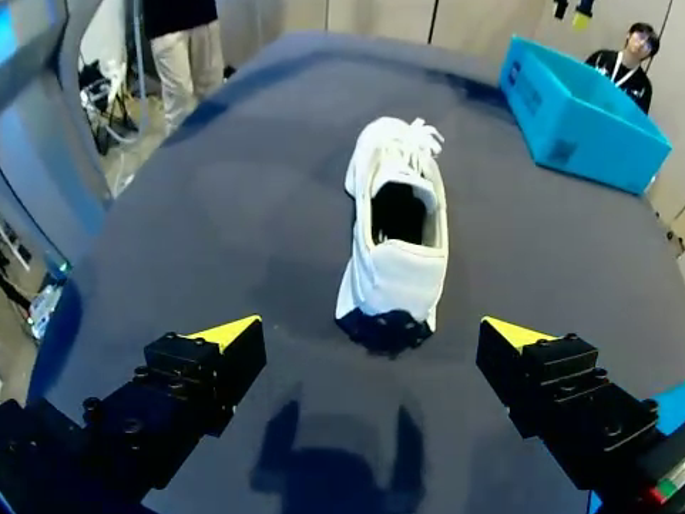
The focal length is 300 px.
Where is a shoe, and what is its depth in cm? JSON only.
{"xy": [399, 261], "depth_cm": 18.1}
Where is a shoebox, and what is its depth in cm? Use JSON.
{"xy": [586, 130], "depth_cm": 39.1}
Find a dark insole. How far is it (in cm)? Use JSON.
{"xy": [396, 222], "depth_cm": 26.6}
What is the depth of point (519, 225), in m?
0.365
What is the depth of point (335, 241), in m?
0.325
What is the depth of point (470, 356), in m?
0.249
